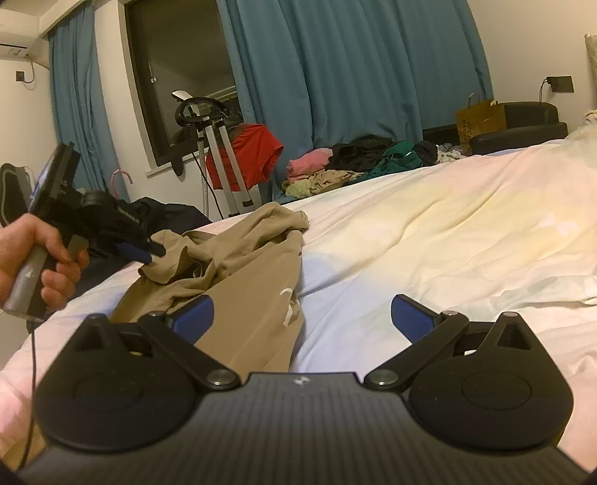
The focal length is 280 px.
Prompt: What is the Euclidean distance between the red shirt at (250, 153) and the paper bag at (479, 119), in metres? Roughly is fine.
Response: Looks like 1.21m.

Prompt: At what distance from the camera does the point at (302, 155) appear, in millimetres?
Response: Looks like 1443mm.

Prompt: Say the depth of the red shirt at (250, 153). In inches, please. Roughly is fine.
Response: Approximately 47in.

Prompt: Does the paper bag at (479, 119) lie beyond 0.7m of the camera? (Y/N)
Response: Y.

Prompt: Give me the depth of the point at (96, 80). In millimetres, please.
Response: Depth: 1373mm.

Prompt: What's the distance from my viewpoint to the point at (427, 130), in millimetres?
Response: I'd estimate 1476mm.

